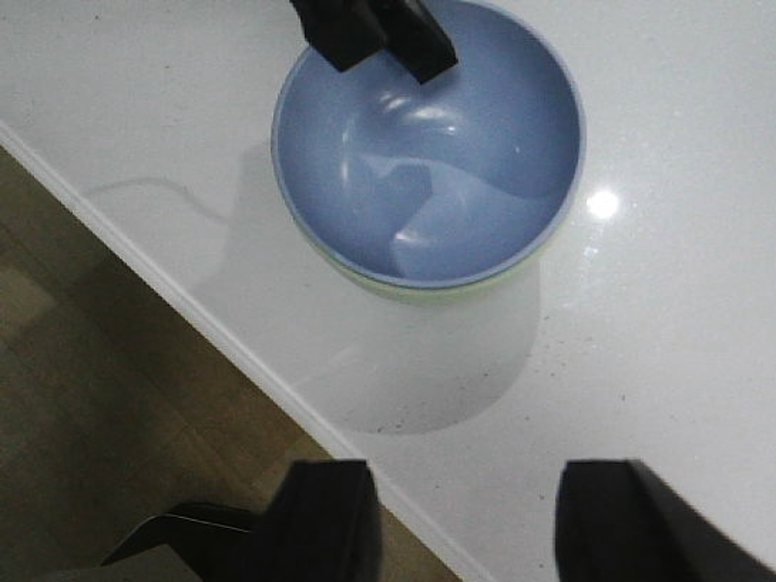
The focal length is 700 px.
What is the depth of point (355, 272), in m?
0.297
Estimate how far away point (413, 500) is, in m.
0.322
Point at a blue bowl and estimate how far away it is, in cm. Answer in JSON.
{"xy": [429, 185], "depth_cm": 36.2}
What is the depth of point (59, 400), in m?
1.256
